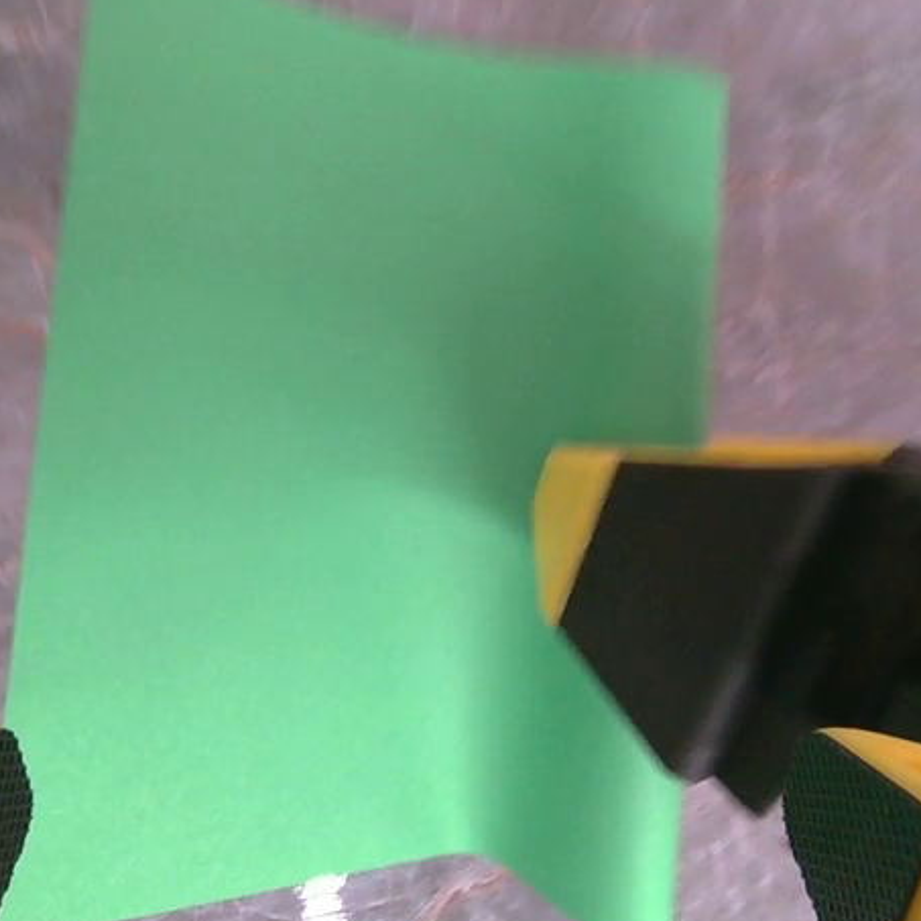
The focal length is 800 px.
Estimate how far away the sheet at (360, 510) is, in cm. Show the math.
Real size ≈ 19.3 cm
Edge pixels: (335, 872), (393, 36)
Size in the image = √((393 - 335)² + (872 - 36)²) = 838 px
Depth = focal length · real size / size in the image = 800 · 19.3 / 838 = 18.4 cm
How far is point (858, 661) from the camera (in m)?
0.121
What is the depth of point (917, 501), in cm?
11.6
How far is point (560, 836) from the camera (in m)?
0.218
